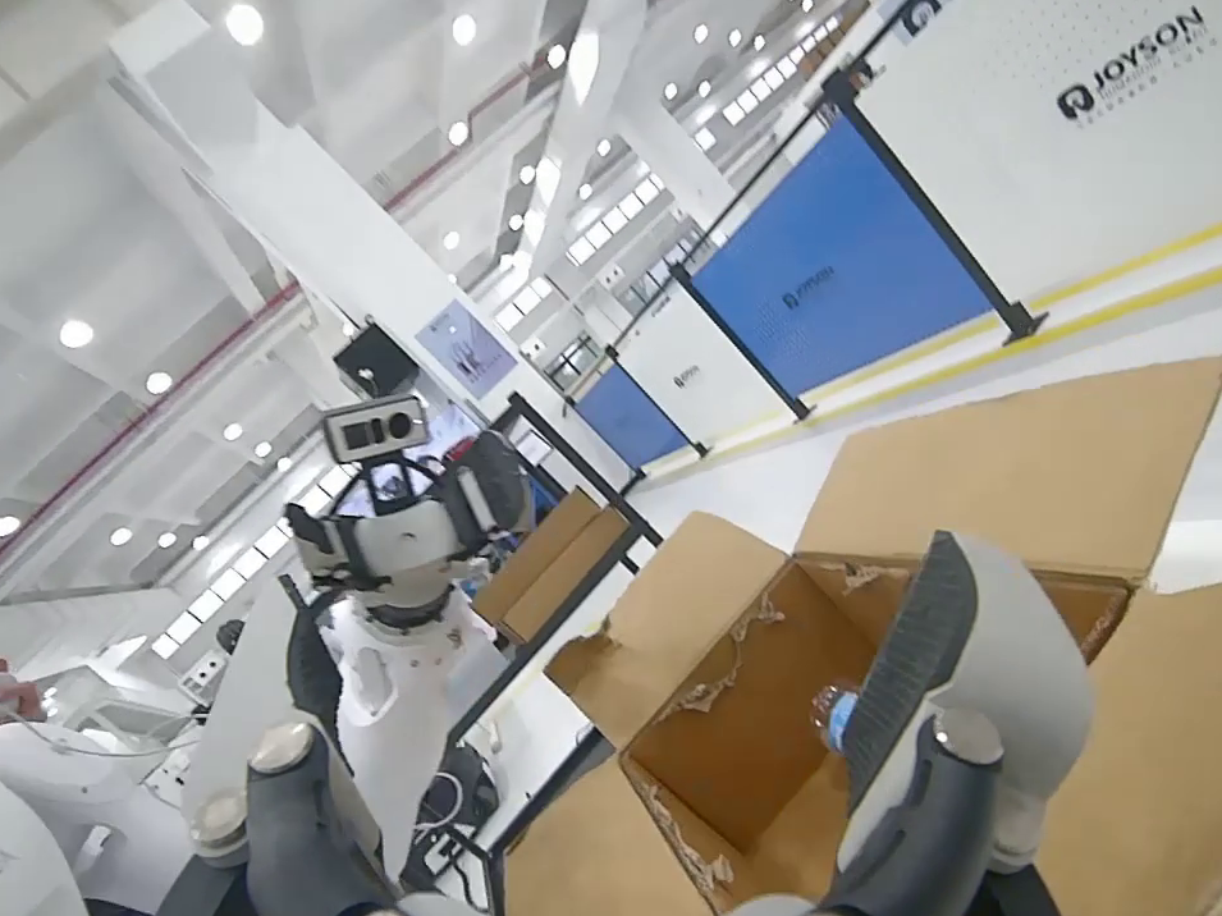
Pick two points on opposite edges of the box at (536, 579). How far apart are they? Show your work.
Actual size: about 28.4 cm
Opposite edges: (495, 626), (600, 507)
Size in the image = sqrt((600 - 495)^2 + (626 - 507)^2) = 159 px
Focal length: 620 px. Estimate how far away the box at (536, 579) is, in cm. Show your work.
Distance from the camera = focal length * actual size / size in the image = 620 * 28.4 / 159 = 110.7 cm
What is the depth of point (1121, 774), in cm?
20.9
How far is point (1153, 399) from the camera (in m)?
0.305
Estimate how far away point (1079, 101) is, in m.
1.698
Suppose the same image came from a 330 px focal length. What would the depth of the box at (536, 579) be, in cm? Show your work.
Distance from the camera = focal length * actual size / size in the image = 330 * 28.4 / 159 = 58.9 cm
